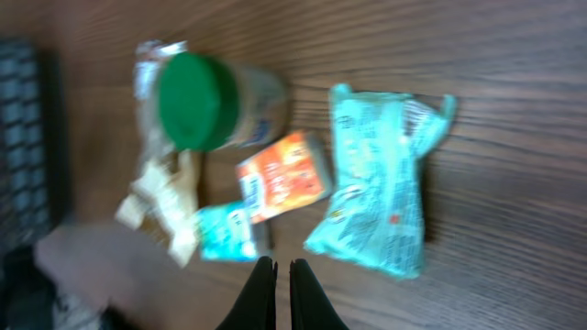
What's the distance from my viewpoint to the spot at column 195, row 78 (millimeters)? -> Looks like 189 mm.
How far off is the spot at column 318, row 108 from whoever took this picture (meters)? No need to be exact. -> 0.24 m.
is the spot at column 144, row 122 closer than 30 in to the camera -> yes
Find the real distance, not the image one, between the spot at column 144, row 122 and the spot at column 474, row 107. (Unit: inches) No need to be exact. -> Around 12 in, point to point.
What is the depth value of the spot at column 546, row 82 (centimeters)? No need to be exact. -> 16 cm from the camera.
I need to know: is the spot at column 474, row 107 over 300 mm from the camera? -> no
